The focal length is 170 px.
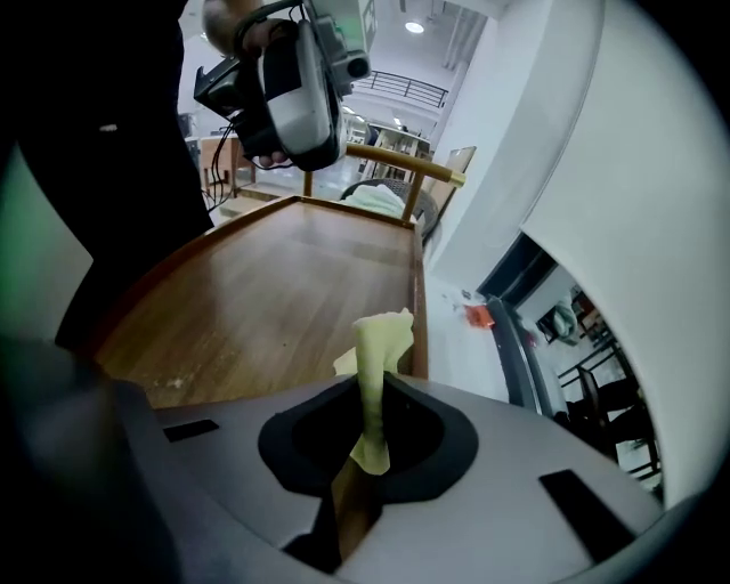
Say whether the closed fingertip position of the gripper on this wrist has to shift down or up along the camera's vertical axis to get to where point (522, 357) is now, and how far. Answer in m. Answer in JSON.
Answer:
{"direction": "down", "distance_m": 0.195}

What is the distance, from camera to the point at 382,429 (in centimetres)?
8.4

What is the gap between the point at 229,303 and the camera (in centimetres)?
13.4

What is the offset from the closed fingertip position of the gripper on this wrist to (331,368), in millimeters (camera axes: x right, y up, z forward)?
(-23, -5, 12)

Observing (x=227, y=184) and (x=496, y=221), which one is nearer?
(x=496, y=221)

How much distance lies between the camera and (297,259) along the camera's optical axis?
202 millimetres

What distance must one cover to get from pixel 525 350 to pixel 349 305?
0.74 metres

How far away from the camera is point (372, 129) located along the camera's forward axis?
5.061ft

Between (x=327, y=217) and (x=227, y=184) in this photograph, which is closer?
(x=327, y=217)

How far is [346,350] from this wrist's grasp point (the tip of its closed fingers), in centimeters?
2.8

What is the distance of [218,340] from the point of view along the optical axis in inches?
4.28

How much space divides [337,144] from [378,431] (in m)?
0.16

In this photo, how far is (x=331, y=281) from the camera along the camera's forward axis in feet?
0.61

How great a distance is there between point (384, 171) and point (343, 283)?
264.2cm

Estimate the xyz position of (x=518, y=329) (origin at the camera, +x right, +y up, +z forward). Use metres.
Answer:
(0.633, -0.170, 0.603)

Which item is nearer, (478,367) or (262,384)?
(262,384)

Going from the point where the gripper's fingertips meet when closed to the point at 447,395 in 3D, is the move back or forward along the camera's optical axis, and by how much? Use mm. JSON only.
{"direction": "back", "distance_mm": 34}

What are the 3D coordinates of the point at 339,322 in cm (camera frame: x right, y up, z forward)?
(-2.8, -2.9, 14.9)

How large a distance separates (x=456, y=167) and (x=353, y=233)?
98.1 centimetres

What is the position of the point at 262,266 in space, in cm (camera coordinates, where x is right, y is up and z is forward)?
(-12.6, 2.7, 18.0)

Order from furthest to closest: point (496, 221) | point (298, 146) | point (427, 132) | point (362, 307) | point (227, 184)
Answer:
point (427, 132) → point (227, 184) → point (496, 221) → point (362, 307) → point (298, 146)

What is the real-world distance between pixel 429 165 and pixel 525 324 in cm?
90.8

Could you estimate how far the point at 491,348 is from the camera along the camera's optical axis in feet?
1.77

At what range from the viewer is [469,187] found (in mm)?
581

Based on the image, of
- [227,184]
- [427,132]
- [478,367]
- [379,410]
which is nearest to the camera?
[379,410]

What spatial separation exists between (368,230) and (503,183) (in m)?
0.55

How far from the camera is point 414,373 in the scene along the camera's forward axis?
113mm
